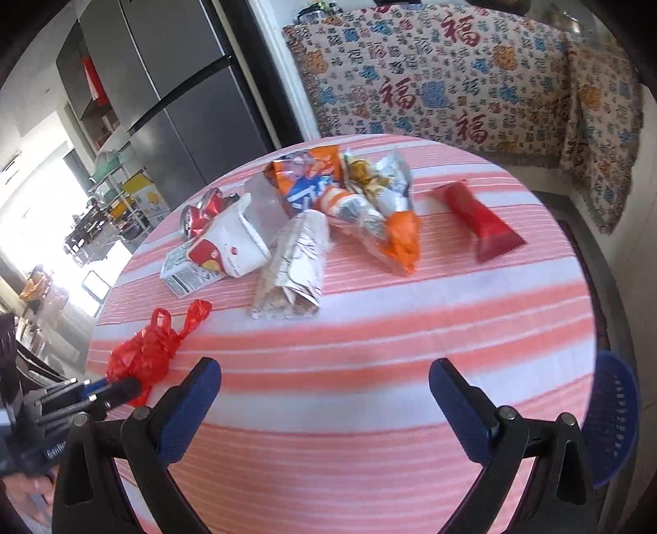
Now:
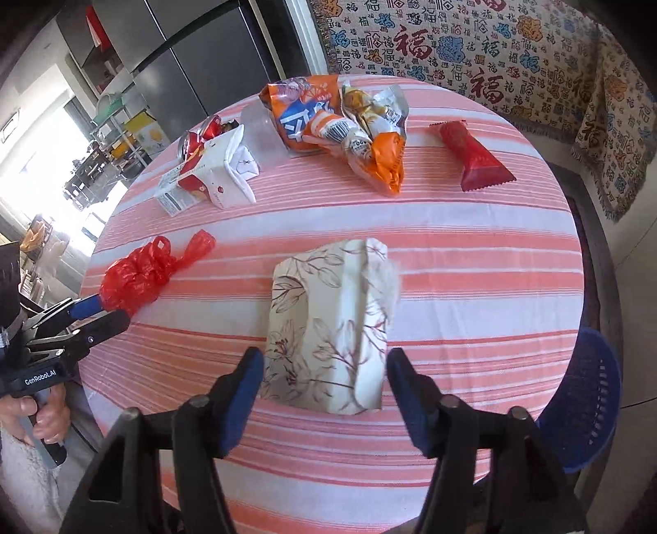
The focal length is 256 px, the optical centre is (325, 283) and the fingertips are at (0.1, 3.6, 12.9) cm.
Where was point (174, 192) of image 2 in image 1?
[182, 274]
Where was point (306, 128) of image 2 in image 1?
[314, 206]
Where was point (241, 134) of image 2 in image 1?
[245, 210]
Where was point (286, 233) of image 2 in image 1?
[305, 324]
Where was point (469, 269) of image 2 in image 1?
[488, 343]
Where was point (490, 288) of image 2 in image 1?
[509, 358]
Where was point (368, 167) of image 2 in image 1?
[385, 248]
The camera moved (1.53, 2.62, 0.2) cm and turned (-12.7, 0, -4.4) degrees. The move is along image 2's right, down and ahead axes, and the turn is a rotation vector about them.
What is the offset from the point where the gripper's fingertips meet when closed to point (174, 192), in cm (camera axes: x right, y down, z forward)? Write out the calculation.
Same point in image 1: (182, 274)
Lens distortion: too large to triangulate
Depth by eye ≈ 23.9 cm
Right of the camera ≈ -17.1 cm
Down from the camera ≈ -10.3 cm
Offset = (right, down, depth) - fingertips = (-17.1, -10.3, 23.9) - (0.1, 3.6, 12.9) = (-17.2, -13.9, 11.0) cm
Would the fingertips close on that exact spot? no
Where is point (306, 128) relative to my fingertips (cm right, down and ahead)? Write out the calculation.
Same point in image 1: (314, 206)
Lens distortion: too large to triangulate
Depth by eye ≈ 21.6 cm
Right of the camera ≈ -1.9 cm
Down from the camera ≈ -15.1 cm
Offset = (right, down, depth) - fingertips = (-1.9, -15.1, 21.6) - (0.1, 3.6, 12.9) = (-2.0, -18.7, 8.7) cm
Would the fingertips close on that exact spot? no
